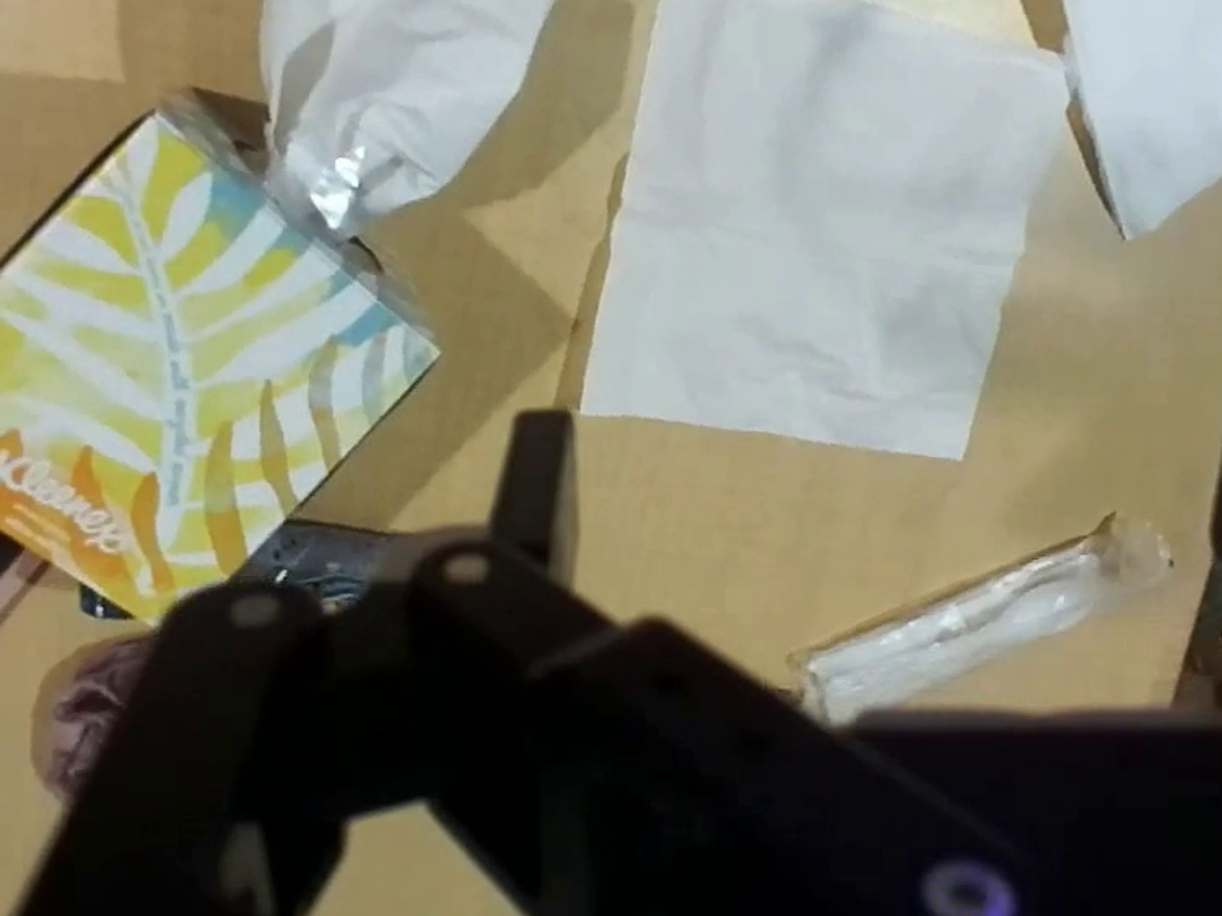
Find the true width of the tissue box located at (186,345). Approximately 0.130 m.
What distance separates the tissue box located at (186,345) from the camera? About 0.372 m.
